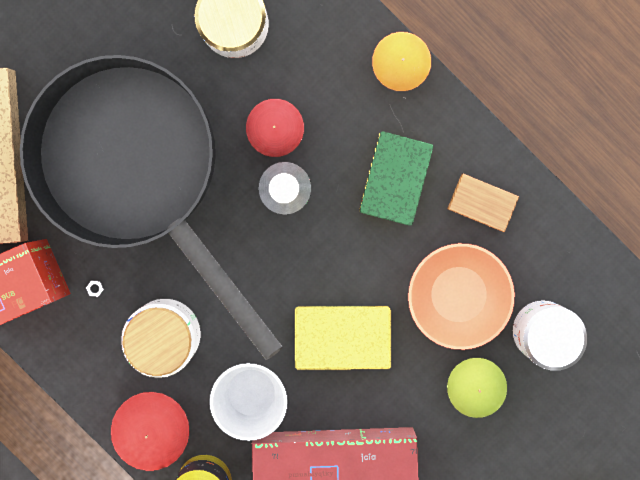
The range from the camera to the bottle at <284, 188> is 1.9 m.
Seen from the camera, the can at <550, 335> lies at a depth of 2.0 m.
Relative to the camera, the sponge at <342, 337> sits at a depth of 2.1 m.
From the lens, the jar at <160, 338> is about 2.0 m away.
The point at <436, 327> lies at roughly 2.1 m from the camera.
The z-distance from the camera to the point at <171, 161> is 2.1 m.
